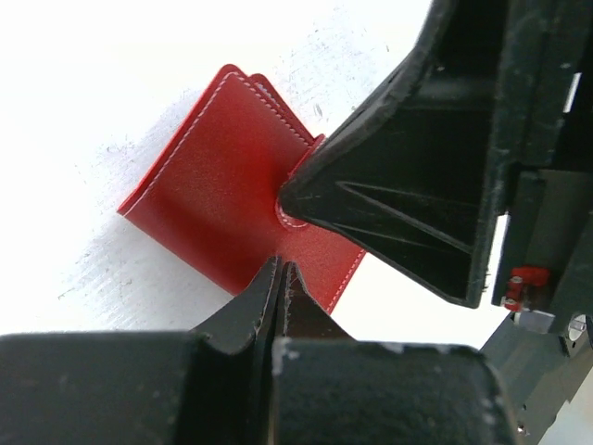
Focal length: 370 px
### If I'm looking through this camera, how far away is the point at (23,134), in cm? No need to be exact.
Close to 12 cm.

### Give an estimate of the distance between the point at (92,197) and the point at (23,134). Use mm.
Around 29 mm, point to point.

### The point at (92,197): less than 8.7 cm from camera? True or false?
false

